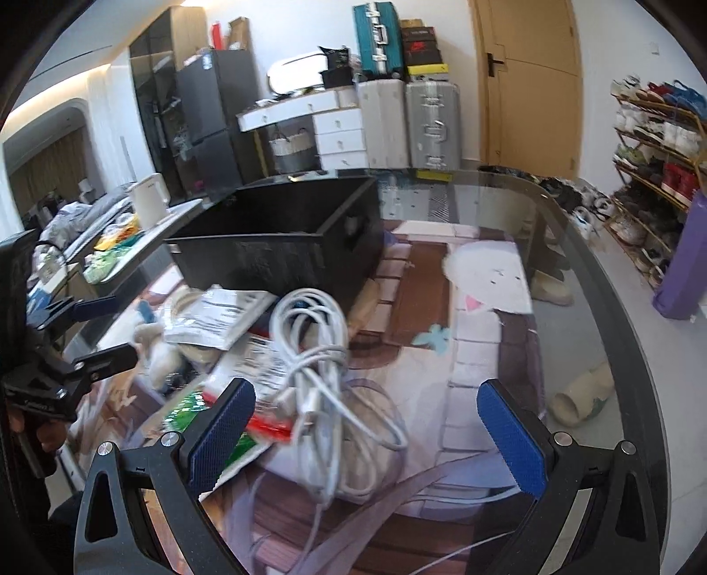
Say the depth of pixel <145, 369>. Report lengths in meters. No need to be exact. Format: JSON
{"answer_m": 0.18}
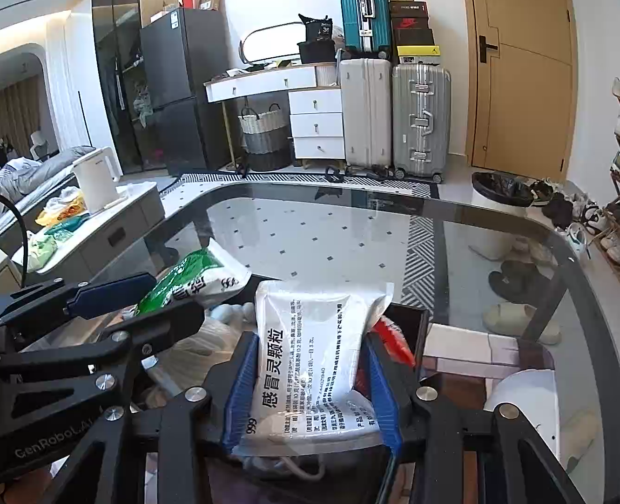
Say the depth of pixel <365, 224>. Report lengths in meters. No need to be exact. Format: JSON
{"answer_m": 0.41}
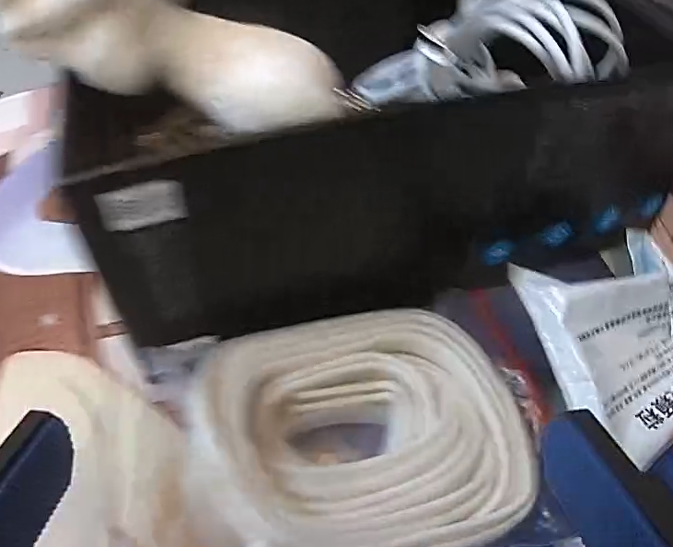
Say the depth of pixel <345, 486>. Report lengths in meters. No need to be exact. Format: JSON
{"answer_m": 0.11}
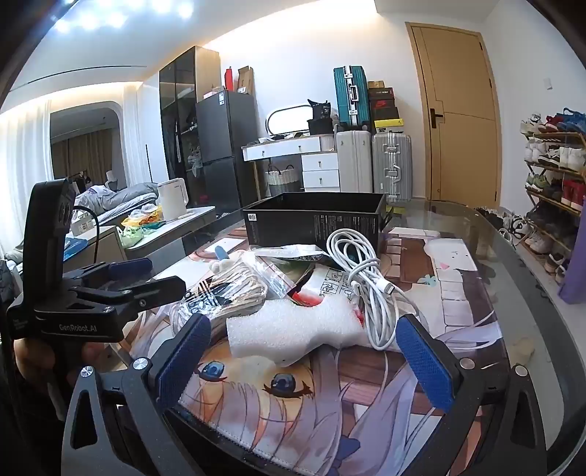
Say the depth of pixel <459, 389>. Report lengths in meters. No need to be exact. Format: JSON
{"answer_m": 0.05}
